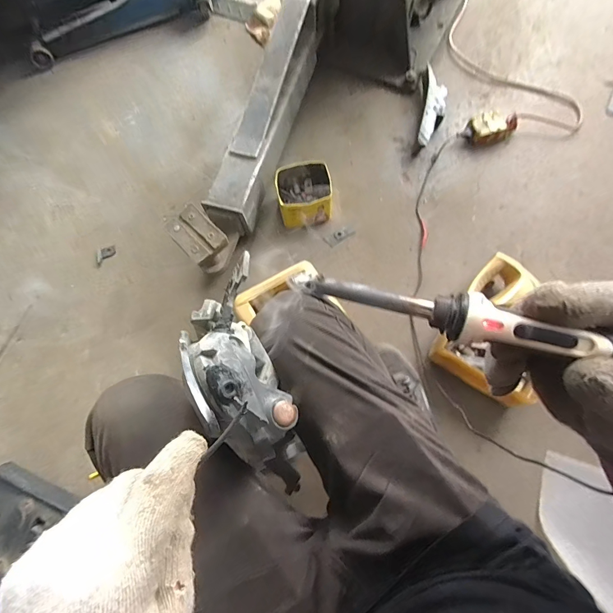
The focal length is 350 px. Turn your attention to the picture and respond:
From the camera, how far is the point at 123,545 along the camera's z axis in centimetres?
14.8

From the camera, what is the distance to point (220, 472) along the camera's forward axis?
1.080ft

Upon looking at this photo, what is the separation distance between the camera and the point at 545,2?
119.6 centimetres

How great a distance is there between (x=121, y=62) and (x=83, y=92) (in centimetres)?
16.6

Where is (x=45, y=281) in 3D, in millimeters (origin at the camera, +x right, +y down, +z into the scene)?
(-684, -65, 884)

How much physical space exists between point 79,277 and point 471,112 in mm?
1178

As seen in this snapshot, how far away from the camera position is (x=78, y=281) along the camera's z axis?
879 mm

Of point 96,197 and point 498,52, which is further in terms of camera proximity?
point 498,52

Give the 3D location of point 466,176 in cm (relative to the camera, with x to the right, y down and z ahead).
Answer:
(43.1, -35.0, 96.9)

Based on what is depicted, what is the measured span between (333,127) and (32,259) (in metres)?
0.91

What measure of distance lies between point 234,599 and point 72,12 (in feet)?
5.15

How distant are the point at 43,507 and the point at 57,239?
2.148 feet

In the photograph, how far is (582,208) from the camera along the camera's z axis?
36.77 inches

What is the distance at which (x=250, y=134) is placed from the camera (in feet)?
2.80

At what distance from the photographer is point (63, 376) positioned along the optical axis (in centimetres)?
79.3

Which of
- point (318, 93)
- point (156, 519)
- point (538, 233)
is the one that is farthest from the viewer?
point (318, 93)

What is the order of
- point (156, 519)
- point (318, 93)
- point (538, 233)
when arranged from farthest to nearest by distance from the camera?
point (318, 93)
point (538, 233)
point (156, 519)

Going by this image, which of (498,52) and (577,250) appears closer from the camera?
(577,250)

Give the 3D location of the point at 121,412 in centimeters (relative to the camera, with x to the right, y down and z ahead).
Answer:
(-18.2, 10.4, 33.0)

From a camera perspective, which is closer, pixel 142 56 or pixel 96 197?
pixel 96 197

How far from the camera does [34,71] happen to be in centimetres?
115.2

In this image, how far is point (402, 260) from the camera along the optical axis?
0.89 meters

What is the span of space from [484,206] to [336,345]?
76.8 centimetres
